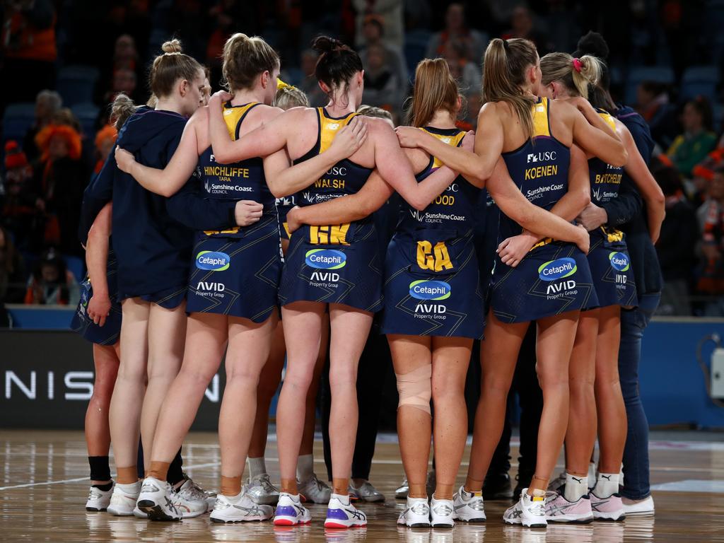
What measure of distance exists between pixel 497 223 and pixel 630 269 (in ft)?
3.91

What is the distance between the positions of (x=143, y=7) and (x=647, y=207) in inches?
683

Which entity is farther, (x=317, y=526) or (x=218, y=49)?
(x=218, y=49)

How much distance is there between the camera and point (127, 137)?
912 cm

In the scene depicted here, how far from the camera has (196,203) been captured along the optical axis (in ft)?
28.7

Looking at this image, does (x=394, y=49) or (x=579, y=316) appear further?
(x=394, y=49)

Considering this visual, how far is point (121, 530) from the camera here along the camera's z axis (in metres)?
8.17

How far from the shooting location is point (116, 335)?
9484mm

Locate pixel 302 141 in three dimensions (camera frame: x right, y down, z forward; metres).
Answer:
(-0.24, -0.52, 8.52)

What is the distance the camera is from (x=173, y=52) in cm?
930

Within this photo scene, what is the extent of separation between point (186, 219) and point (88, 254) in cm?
72

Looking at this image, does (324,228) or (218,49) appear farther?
(218,49)

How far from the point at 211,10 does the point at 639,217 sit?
16993mm

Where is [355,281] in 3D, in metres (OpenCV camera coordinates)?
(-0.02, 0.04, 8.38)

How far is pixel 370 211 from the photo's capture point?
27.8 feet

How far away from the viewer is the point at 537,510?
8.53 meters

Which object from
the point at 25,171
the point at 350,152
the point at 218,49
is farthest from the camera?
the point at 218,49

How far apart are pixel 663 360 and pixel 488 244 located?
21.5ft

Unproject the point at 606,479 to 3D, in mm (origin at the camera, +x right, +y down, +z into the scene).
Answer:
(1057, 896, 9312)

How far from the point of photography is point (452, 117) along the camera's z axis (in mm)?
8758

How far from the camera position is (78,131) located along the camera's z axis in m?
20.5

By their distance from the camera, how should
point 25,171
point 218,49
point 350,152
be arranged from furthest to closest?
1. point 218,49
2. point 25,171
3. point 350,152

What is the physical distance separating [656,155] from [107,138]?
15.7ft
